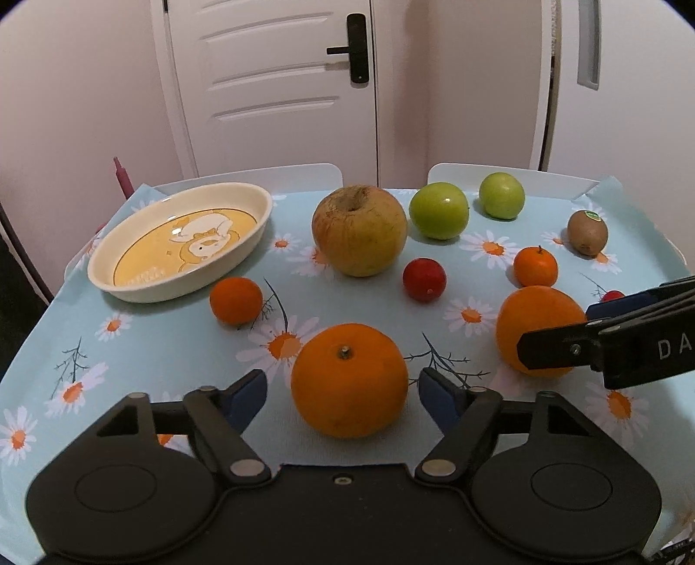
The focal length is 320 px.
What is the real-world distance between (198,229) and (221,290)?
0.533 ft

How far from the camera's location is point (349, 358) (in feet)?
0.472

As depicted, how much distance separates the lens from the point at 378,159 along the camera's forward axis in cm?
118.4

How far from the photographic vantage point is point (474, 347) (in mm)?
197

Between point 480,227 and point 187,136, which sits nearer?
point 480,227

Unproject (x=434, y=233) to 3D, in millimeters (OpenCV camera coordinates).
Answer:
(81, -61, 278)

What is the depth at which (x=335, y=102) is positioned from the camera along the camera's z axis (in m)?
1.033

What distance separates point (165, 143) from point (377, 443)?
134.6 centimetres

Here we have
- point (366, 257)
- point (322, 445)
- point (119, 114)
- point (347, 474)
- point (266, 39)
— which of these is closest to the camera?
point (347, 474)

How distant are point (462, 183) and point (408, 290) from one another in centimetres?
22.1

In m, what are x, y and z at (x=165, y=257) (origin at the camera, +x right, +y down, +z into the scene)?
(-0.181, -0.045, 0.293)

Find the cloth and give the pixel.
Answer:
(130, 347)

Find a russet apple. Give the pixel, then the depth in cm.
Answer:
(360, 230), 21.7 cm

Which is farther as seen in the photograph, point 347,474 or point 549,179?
point 549,179

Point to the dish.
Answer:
(182, 243)

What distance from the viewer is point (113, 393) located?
0.590 feet

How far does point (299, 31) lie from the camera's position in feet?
2.769

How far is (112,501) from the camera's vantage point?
0.041 m

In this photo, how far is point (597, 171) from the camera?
0.392m

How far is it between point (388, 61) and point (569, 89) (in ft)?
2.695
